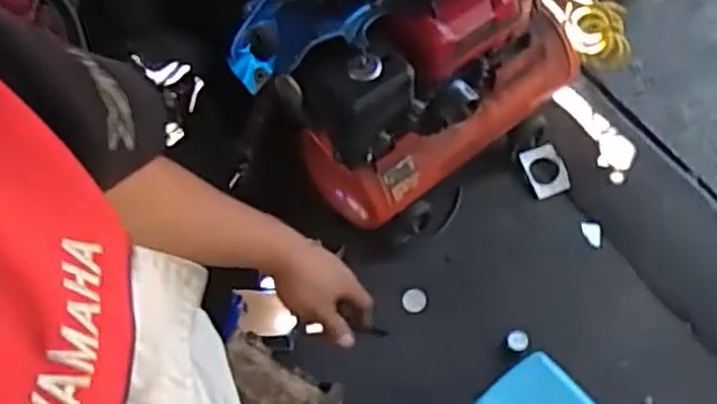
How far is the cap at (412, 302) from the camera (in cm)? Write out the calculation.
Opposite edges: (401, 301), (427, 301)
Actual size ≈ 5.9 cm
Size in the image = 427 - 401 = 26 px
Focal length ≈ 740 px
Distance from the camera = focal length · actual size / size in the image = 740 · 5.9 / 26 = 167.9 cm
